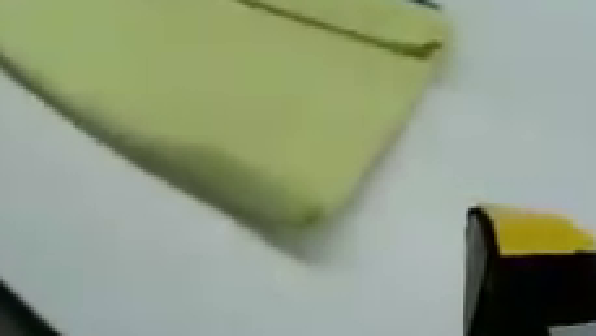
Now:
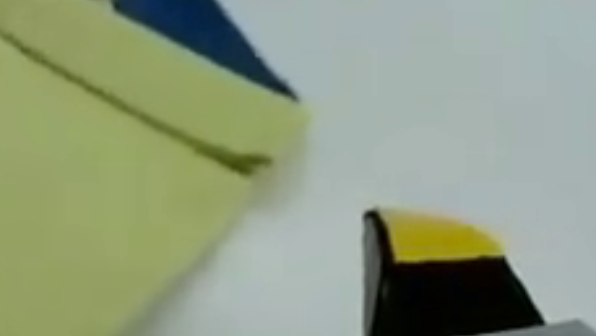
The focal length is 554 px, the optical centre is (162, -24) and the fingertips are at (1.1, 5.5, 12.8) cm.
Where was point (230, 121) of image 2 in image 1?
[408, 27]
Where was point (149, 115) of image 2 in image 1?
[352, 31]
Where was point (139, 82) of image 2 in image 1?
[339, 11]
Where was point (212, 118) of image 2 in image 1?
[394, 27]
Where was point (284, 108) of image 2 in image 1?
[439, 17]
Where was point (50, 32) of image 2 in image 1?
out of view
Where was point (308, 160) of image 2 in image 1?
[462, 53]
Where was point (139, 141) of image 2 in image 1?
[348, 50]
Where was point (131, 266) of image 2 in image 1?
[362, 126]
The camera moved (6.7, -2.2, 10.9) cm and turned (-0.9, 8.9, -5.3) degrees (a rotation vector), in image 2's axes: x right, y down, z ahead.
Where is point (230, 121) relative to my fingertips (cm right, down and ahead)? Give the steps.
Same point in image 1: (408, 27)
Lens distortion: noticeable, but triangulation still works here
With the camera's turn undone = (408, 27) rotated by (0.9, -8.9, 5.3) degrees = (306, 33)
Parallax in y = 33 − 121 = -88 px
Pixels from centre = 33 − (-24) = 57 px
Depth = (focal length × move down − pixels from centre × move ahead) ÷ parallax = (554 × (-2.2) − 57 × 10.9) ÷ (-88) = (-1218.8 − 621.3) ÷ (-88) = -1840.1 ÷ (-88) = 20.9 cm
Right of the camera = (x − centre x) × depth ÷ focal length = (230 − 162) × 20.9 ÷ 554 = 2.6 cm
Down from the camera = (y − centre y) × depth ÷ focal length = (121 − (-24)) × 20.9 ÷ 554 = 5.5 cm
From the fingertips = (right, down, depth) − fingertips = (2.6, 5.5, 20.9) − (1.1, 5.5, 12.8) = (1.5, 0.0, 8.1) cm
Is that point where the fingertips would close? no
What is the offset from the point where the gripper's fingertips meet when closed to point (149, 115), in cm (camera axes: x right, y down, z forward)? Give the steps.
Same point in image 1: (352, 31)
Lens distortion: too large to triangulate
Estimated depth ≈ 22.4 cm
Right of the camera ≈ -0.5 cm
Down from the camera ≈ 5.8 cm
From the fingertips = (right, down, depth) − fingertips = (-0.5, 5.8, 22.4) − (1.1, 5.5, 12.8) = (-1.6, 0.3, 9.6) cm
Is that point where the fingertips would close? no
